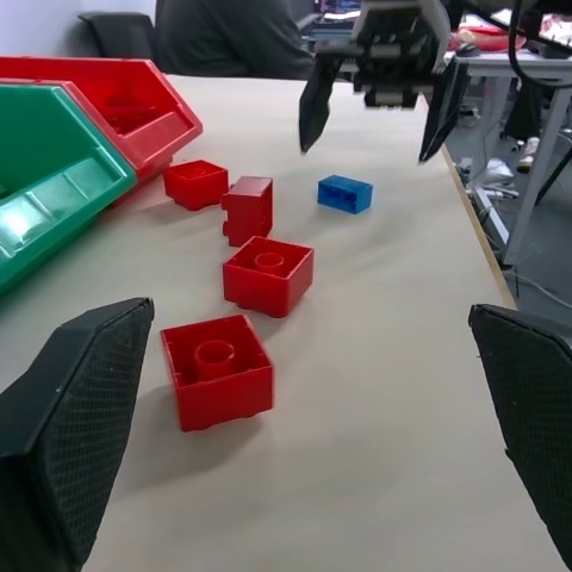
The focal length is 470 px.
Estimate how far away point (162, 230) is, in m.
0.280
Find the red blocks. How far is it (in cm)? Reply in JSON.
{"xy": [216, 371], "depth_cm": 14.7}
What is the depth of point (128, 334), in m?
0.087
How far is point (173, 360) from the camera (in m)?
0.155
